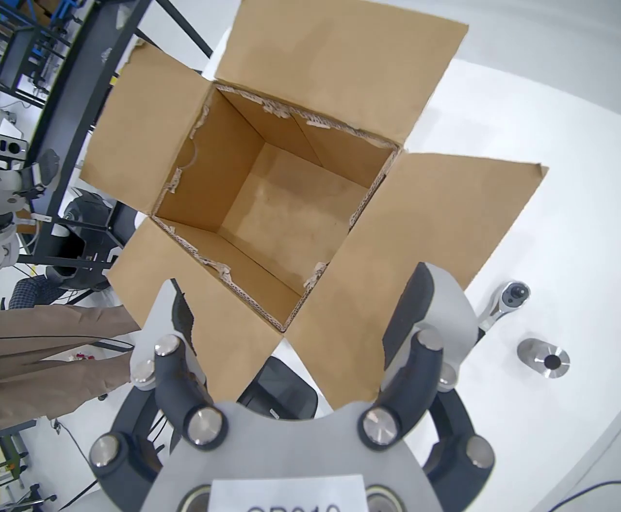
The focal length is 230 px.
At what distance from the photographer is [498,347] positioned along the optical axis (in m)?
0.306

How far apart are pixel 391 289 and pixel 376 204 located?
0.274 feet

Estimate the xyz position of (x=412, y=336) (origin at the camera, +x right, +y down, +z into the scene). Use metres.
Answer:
(0.035, 0.027, 0.076)

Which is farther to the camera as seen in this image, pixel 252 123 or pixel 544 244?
pixel 252 123

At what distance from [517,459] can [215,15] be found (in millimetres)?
2416

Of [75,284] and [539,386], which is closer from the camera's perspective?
[539,386]

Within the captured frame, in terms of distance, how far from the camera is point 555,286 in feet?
0.941

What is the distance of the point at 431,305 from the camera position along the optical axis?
0.261 ft

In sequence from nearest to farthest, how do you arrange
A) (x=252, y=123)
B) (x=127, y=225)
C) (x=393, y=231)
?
(x=393, y=231) → (x=252, y=123) → (x=127, y=225)

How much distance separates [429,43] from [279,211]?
1.051ft

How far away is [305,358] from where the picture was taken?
235 mm

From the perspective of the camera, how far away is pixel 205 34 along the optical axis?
1452mm

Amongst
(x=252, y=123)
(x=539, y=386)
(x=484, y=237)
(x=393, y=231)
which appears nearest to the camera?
(x=484, y=237)

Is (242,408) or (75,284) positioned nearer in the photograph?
(242,408)

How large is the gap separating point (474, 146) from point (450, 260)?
28.0cm

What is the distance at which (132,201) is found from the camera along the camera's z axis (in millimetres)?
363

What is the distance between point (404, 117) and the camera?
22.4 cm

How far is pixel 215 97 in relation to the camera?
1.131 ft

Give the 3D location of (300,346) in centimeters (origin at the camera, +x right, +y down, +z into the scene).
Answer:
(-0.5, 9.5, 24.2)

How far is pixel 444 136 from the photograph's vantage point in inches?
13.87

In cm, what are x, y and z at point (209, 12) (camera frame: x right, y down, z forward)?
(-66.5, -169.4, 148.0)

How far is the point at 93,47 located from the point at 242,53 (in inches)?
26.12

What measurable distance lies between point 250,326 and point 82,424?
2.043 m
